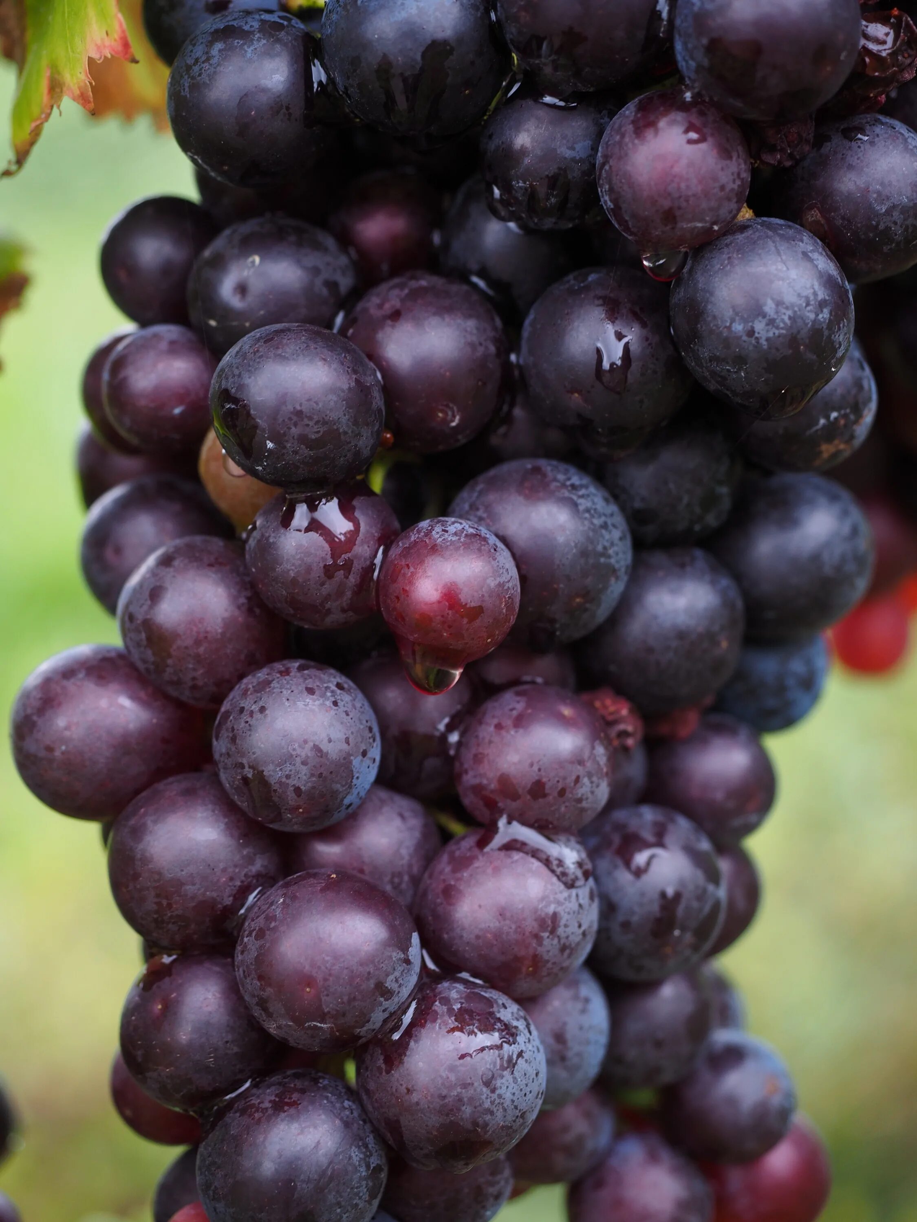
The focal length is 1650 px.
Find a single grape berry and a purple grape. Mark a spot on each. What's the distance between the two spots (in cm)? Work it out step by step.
Single grape berry: pixel (762, 315), depth ≈ 14.8 cm
Purple grape: pixel (452, 1078), depth ≈ 14.9 cm
Gap in the image plane ≈ 7.4 cm
Depth gap = 14.9 - 14.8 = 0.1 cm
Straight-line distance = √(gap in the image plane² + depth gap²) = √(7.4² + 0.1²) = 7.4 cm
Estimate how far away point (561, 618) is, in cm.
16.4
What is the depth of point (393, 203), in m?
0.171
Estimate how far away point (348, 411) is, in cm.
15.2
